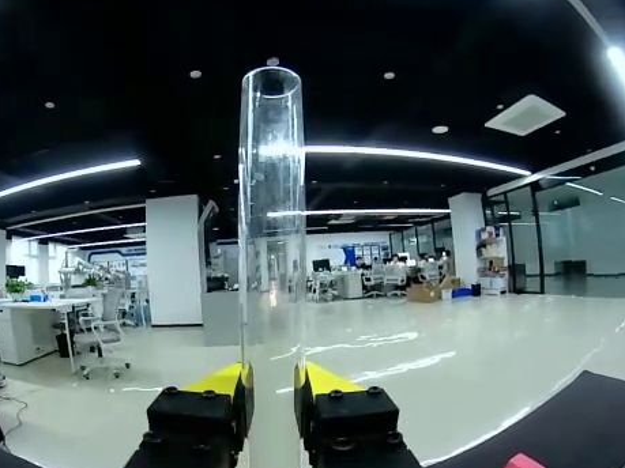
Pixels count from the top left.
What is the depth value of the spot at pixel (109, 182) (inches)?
The spot at pixel (109, 182) sits about 152.0 inches away.
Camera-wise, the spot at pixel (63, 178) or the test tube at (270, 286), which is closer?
The nearer one is the test tube at (270, 286).
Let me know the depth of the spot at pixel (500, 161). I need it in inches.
Roughly 171.0 inches.
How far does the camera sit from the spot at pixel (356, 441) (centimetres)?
About 6.3 centimetres.
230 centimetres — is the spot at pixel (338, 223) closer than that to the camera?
Nope
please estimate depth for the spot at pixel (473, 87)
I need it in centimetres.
Close to 257.7 centimetres.
